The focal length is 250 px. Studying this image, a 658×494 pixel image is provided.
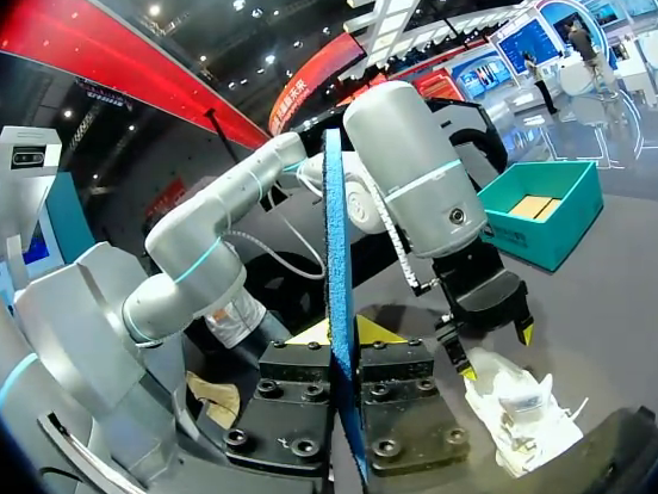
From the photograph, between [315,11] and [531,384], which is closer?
[531,384]

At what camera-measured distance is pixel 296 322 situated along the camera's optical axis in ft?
9.647

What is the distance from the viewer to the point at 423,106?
0.220 metres

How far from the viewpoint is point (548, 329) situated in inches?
12.71

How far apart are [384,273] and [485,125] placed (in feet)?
8.897

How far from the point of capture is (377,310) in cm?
82.6

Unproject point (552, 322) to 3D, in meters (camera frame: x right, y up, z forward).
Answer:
(0.422, -0.159, 0.327)

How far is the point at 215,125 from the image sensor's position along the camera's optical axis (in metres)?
5.524

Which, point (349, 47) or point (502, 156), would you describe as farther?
point (349, 47)

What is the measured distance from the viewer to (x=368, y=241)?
2800mm

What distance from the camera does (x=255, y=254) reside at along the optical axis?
2.735 meters

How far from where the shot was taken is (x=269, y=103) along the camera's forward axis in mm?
5870

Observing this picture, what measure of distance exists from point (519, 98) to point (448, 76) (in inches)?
83.86

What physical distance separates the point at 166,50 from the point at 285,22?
9.125ft

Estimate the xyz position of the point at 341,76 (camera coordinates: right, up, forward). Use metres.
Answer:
(0.266, 4.489, 5.622)

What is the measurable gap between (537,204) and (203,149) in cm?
672.5

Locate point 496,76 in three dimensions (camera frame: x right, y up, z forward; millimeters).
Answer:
(4672, 4715, 4731)

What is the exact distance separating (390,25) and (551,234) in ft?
25.189

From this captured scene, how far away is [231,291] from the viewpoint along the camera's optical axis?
0.415 meters

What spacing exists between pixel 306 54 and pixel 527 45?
597.8 cm

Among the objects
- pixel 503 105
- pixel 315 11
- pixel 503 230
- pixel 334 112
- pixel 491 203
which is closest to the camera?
pixel 503 230

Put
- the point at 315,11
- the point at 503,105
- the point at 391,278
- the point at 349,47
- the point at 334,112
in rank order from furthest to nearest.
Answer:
the point at 349,47 → the point at 503,105 → the point at 315,11 → the point at 334,112 → the point at 391,278

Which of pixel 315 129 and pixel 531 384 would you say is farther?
pixel 315 129
